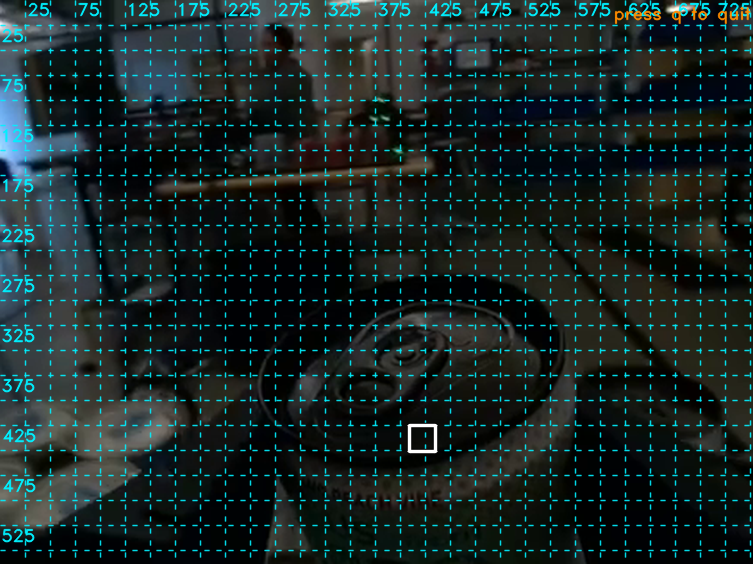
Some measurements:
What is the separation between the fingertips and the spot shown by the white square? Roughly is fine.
approximately 0.03 m
